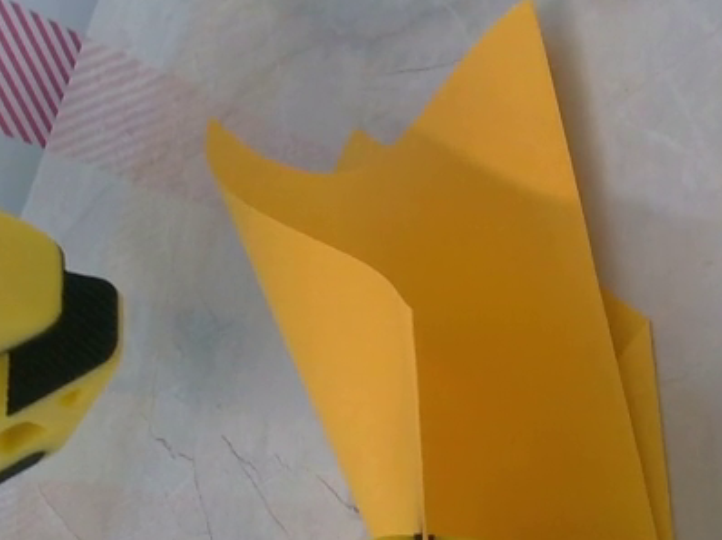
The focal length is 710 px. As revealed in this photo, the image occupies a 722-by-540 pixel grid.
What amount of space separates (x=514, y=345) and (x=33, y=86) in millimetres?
497

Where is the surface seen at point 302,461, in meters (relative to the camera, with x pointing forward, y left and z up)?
(0.150, 0.012, -0.041)

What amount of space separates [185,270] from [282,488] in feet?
0.33

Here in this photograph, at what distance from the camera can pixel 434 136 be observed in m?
0.14

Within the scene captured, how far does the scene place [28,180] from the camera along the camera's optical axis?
527mm

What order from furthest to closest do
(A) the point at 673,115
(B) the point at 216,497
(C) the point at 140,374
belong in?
1. (C) the point at 140,374
2. (B) the point at 216,497
3. (A) the point at 673,115

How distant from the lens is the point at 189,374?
0.21 m

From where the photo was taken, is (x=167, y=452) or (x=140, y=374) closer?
(x=167, y=452)

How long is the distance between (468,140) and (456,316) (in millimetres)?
35

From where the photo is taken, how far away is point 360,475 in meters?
0.13

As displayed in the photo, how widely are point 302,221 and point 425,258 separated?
3.3 cm

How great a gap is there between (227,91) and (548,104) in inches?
6.05

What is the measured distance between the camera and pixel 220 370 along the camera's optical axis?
0.636ft

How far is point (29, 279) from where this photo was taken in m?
0.11

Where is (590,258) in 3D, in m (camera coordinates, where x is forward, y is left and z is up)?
(0.102, -0.034, 0.002)

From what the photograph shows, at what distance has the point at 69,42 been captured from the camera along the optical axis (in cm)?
51.9

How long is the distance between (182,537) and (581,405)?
0.418ft

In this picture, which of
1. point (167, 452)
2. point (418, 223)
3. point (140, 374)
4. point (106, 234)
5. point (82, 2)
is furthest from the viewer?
point (82, 2)

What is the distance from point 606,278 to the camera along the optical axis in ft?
0.33

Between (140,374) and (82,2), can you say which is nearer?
(140,374)

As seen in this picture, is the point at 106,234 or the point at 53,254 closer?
the point at 53,254

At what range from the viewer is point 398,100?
160mm

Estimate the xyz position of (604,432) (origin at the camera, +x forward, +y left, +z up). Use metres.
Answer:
(0.092, -0.033, -0.022)
